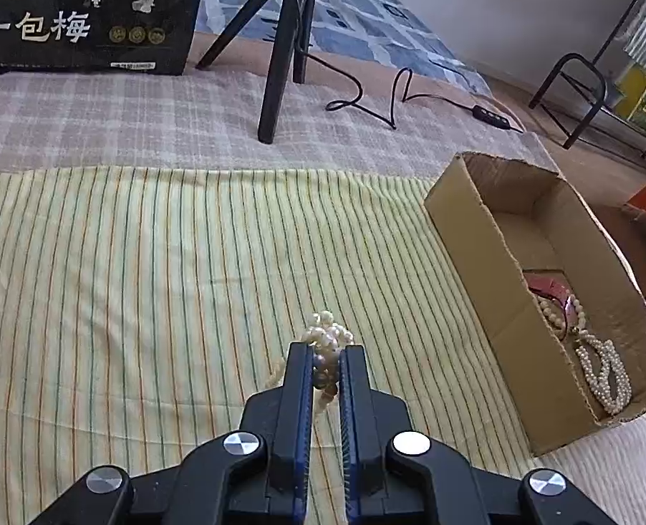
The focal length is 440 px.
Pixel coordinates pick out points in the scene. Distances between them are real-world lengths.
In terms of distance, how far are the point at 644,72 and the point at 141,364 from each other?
2445 millimetres

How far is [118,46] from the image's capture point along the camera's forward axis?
35.5cm

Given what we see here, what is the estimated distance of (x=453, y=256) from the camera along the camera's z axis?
14.33 inches

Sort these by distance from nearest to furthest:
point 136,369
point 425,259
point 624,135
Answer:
point 136,369 → point 425,259 → point 624,135

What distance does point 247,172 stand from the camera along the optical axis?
1.119 ft

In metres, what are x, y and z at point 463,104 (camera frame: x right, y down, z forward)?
(0.218, -0.242, 0.627)

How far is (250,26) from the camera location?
586 millimetres

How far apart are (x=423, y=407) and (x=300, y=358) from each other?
0.185m

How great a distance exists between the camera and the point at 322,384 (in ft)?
0.392

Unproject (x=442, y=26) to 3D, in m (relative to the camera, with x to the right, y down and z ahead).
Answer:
(0.528, -1.037, 1.697)

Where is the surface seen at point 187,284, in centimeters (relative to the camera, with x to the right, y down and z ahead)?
(-8.4, 1.4, 26.4)

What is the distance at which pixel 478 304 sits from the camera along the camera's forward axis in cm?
33.5

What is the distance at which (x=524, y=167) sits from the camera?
0.410m

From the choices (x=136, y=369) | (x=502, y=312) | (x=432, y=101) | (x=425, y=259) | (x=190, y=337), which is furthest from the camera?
(x=432, y=101)

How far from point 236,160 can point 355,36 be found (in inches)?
19.28

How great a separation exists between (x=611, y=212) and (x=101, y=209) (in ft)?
5.843

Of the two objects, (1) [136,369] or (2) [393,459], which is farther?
(1) [136,369]

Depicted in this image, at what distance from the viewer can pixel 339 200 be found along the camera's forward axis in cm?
36.6

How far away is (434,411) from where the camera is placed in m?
0.269

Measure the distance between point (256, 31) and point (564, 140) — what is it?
1719 mm

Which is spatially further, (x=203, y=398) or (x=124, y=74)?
(x=124, y=74)

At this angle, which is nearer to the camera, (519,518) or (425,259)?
(519,518)

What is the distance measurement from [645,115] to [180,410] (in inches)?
99.17
